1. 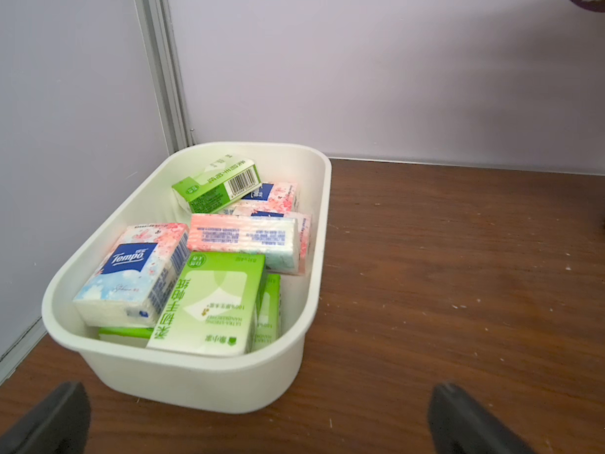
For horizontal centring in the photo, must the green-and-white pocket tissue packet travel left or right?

right

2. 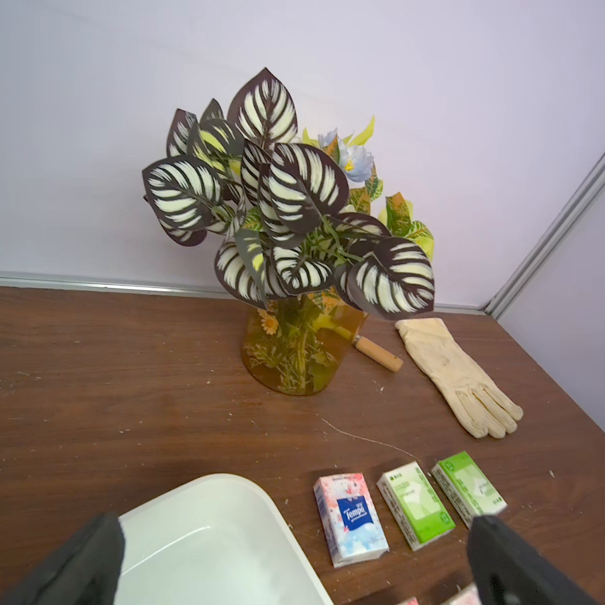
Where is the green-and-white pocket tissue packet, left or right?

right

